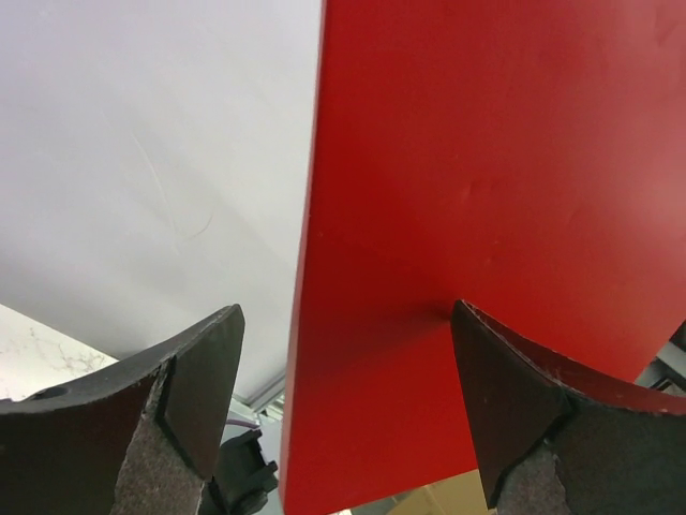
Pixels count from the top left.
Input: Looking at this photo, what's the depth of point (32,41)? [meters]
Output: about 0.461 m
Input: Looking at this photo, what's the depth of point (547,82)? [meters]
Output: about 0.124 m
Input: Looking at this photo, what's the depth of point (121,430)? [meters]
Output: about 0.070 m
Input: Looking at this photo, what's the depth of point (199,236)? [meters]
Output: about 0.678 m
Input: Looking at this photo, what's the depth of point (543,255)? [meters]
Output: about 0.158 m
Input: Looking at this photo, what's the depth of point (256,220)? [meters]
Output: about 0.708 m
